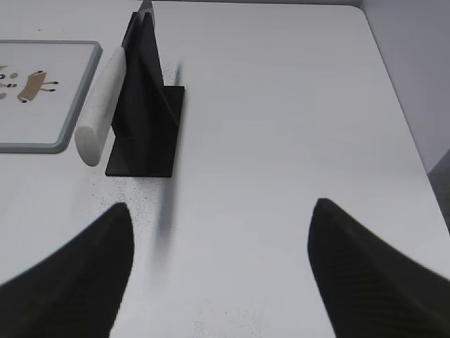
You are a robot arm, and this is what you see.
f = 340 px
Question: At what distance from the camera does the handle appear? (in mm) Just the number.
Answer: 271

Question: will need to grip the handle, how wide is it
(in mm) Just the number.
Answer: 24

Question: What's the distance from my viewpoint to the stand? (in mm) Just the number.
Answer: 408

